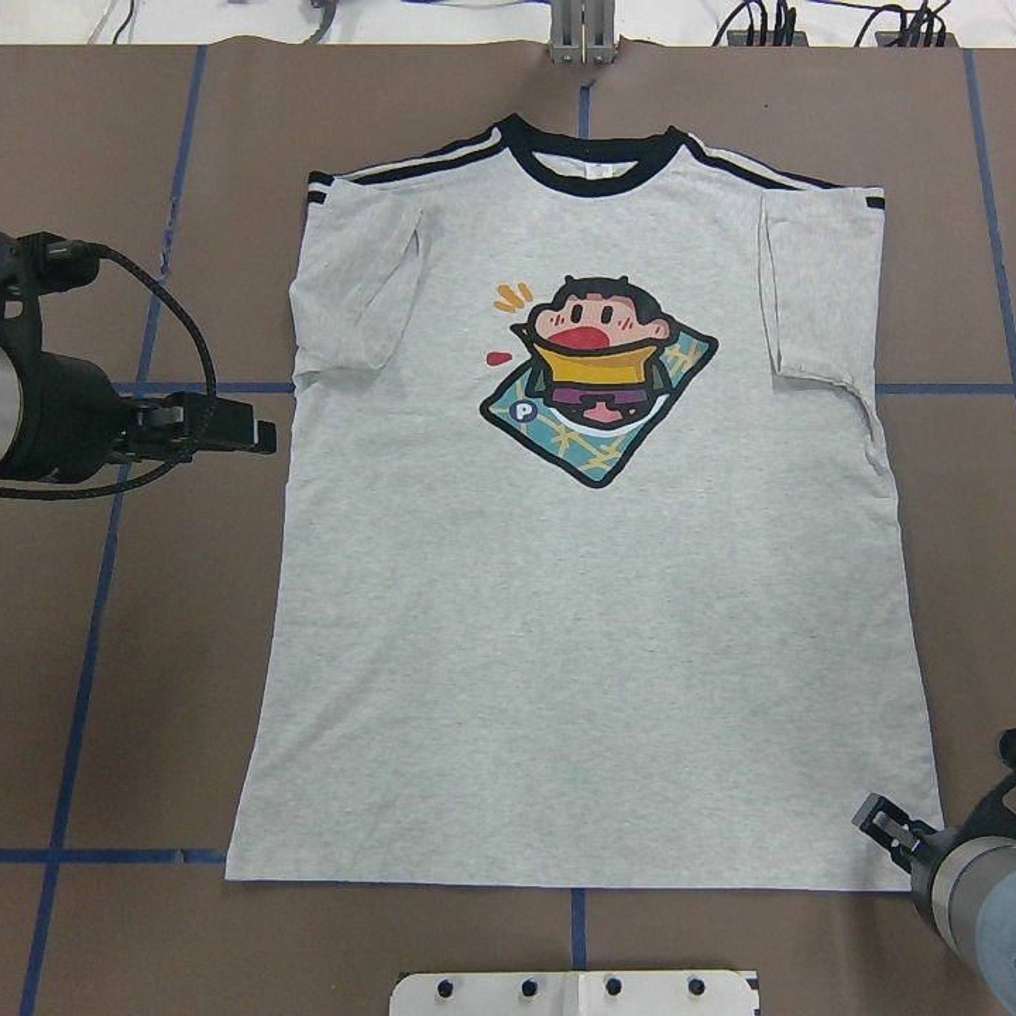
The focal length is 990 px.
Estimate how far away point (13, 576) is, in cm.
82.8
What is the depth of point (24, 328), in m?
0.53
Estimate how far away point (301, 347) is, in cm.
89.9
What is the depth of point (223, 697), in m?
0.80
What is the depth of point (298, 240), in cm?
94.1
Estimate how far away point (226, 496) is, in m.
0.86
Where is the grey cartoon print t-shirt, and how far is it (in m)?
(586, 563), 0.839 m
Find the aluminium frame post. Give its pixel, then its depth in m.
(582, 31), 0.988 m
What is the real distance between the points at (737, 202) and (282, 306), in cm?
44.9
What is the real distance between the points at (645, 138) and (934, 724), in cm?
62.7
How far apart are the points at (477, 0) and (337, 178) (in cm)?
39.0
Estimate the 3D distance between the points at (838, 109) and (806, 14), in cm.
24.5
